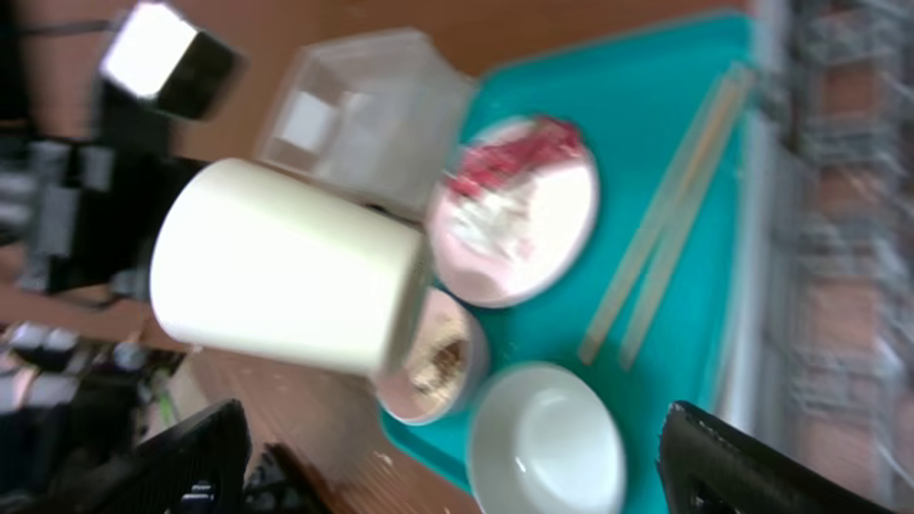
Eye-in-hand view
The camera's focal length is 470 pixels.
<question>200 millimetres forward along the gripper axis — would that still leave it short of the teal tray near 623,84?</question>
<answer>yes</answer>
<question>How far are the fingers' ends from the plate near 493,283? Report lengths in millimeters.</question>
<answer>340 millimetres</answer>
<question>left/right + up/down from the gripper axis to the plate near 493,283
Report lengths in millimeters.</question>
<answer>35 millimetres right, 132 millimetres down</answer>
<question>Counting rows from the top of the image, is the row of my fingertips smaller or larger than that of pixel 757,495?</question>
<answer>smaller</answer>
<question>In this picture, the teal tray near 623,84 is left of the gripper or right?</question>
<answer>right</answer>
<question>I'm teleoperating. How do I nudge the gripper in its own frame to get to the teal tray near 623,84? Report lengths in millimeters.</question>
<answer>150 millimetres right, 39 millimetres up, 369 millimetres forward</answer>
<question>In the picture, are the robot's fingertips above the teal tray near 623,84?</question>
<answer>no</answer>
